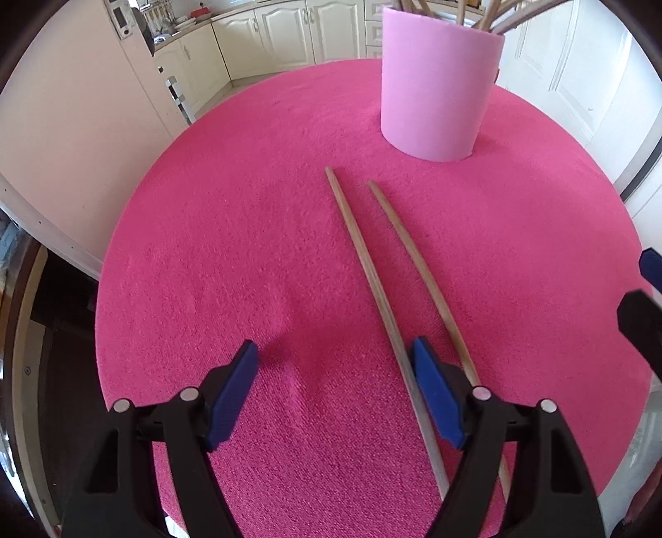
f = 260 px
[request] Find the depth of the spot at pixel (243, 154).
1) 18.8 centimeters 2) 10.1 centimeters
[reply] 1) 18.8 centimeters
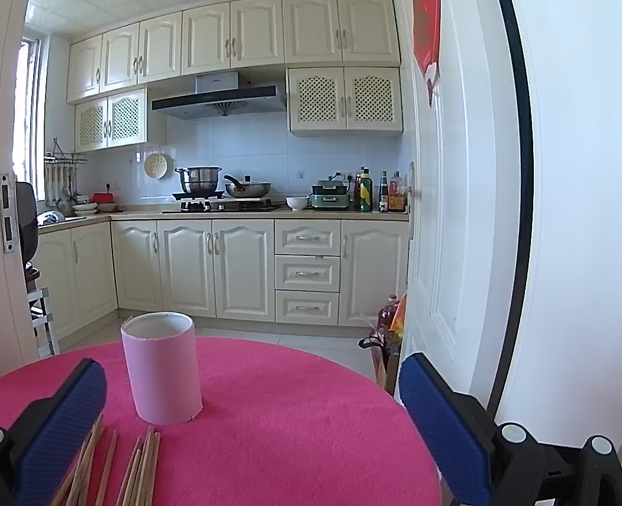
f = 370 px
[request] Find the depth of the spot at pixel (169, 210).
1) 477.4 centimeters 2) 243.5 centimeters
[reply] 2) 243.5 centimeters
